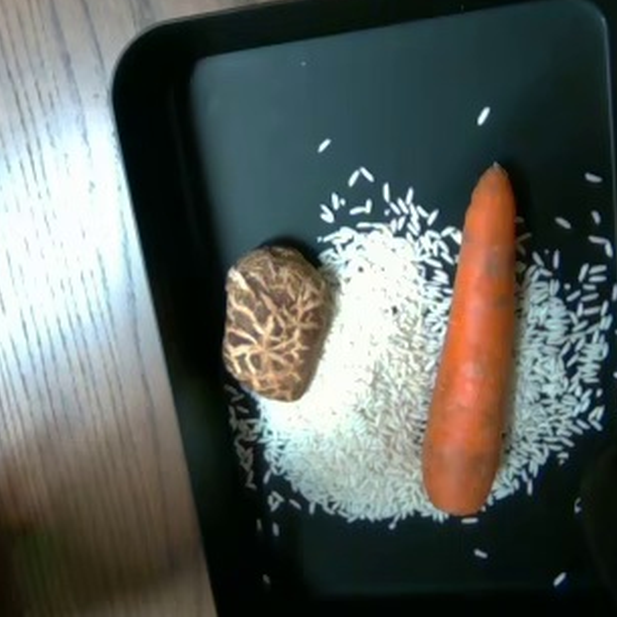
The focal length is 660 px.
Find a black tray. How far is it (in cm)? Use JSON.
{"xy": [543, 37], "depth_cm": 23.7}
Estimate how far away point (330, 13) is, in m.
0.225
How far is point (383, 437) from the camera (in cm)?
27.9
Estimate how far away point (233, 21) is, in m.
0.224
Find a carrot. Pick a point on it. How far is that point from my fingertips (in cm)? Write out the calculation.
Where the fingertips would meet: at (269, 487), depth ≈ 9.5 cm
Carrot: at (466, 411), depth ≈ 24.9 cm
Forward = object depth − fingertip depth = 24.9 − 9.5 = 15.4 cm
Right of the fingertips ≈ 7.3 cm
Down from the fingertips ≈ 2.6 cm
Straight-line distance = √(forward² + right² + down²) = √(15.4² + 7.3² + 2.6²) = 17.2 cm
